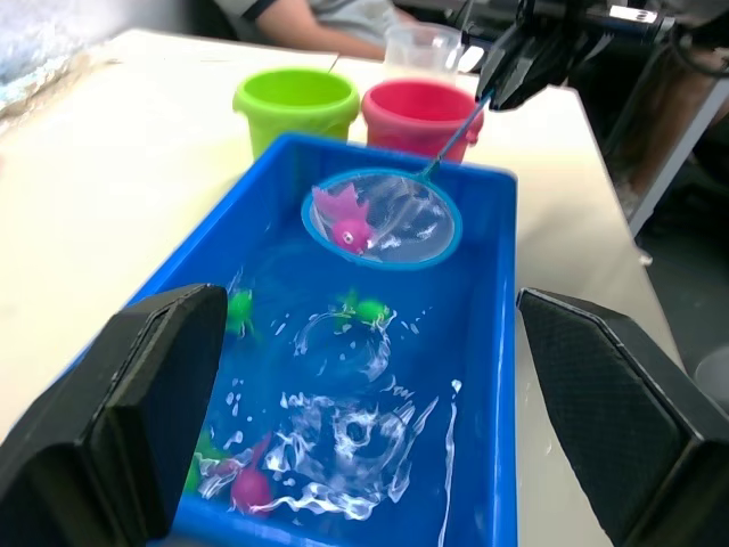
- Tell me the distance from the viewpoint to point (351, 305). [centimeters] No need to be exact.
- 30 cm
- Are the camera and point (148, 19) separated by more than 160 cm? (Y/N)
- N
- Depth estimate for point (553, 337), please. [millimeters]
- 85 mm
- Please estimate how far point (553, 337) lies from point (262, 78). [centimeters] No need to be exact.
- 45 cm
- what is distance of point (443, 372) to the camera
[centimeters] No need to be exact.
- 27 cm
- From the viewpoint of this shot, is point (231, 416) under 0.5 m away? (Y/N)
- Y
